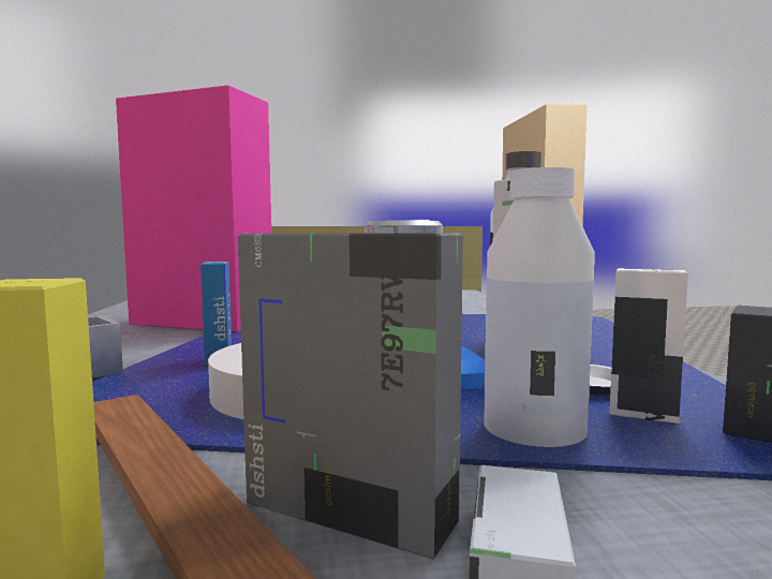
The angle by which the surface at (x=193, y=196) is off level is 90°.
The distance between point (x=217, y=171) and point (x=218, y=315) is 18.6 centimeters.
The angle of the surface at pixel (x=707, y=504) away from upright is 90°.
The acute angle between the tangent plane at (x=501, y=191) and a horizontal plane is 90°.
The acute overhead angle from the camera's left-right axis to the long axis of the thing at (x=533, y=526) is 77°.
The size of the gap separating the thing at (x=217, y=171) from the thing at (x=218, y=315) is 10.3 centimeters.
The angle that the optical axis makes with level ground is 6°.
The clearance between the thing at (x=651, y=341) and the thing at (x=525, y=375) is 2.3 centimeters.
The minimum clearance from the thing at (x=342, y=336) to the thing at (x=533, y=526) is 0.6 centimeters.
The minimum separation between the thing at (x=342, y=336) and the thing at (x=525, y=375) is 7.2 centimeters.
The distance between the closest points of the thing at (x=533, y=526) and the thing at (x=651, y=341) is 11.6 centimeters.
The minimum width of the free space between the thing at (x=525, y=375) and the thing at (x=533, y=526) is 5.8 centimeters.
